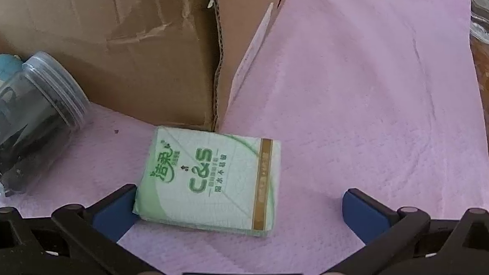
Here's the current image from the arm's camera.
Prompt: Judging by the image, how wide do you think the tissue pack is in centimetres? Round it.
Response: 6

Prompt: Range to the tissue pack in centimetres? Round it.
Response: 13

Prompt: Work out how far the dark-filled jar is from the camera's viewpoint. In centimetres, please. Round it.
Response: 13

